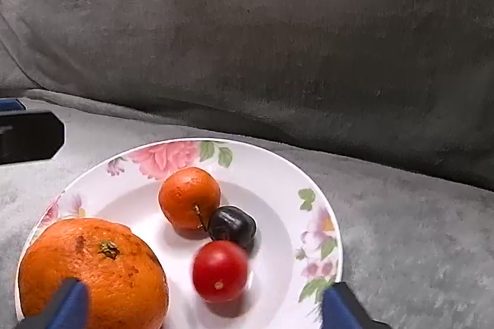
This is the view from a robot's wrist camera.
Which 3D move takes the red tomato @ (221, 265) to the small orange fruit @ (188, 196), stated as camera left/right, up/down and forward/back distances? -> left by 1.7 cm; up by 3.2 cm; forward by 3.8 cm
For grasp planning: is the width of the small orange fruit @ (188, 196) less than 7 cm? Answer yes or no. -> yes
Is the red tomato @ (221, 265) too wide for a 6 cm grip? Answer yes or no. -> no
